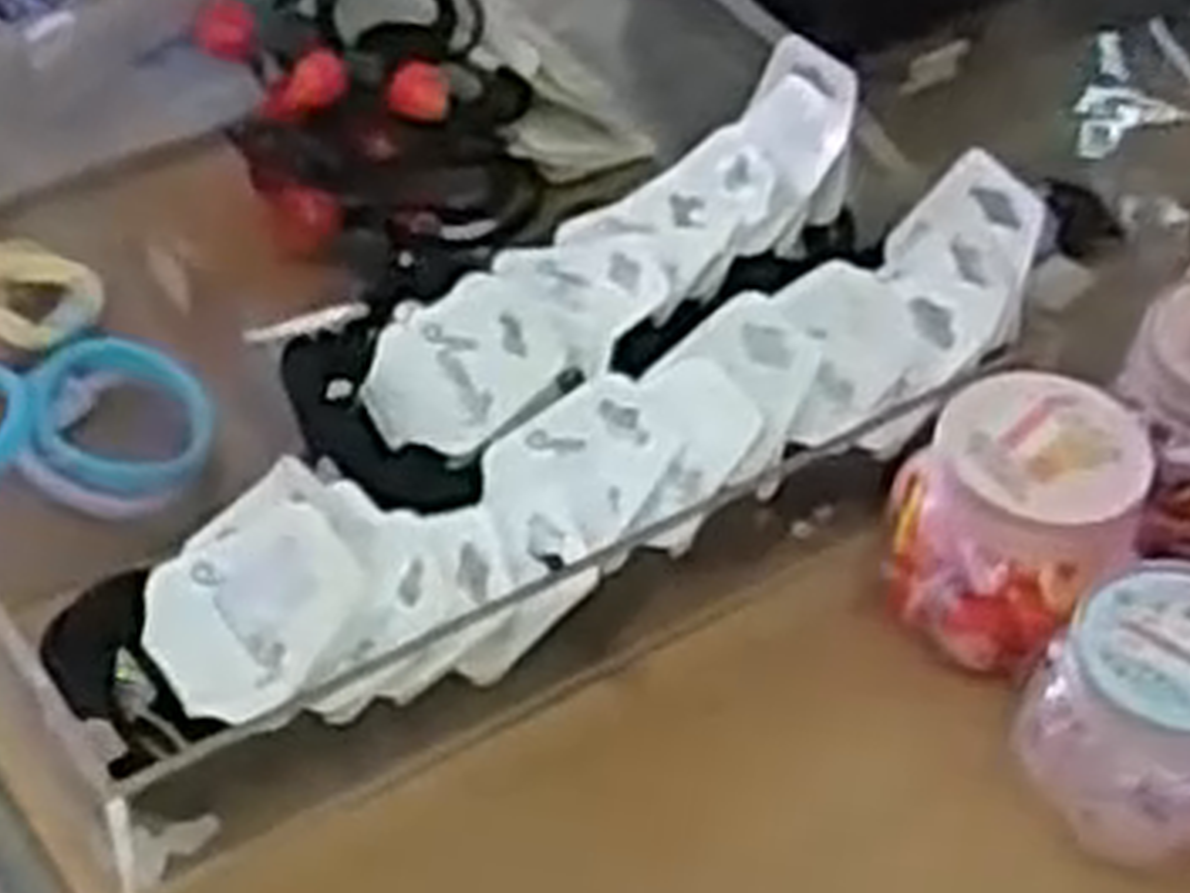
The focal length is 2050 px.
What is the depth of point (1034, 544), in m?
0.499
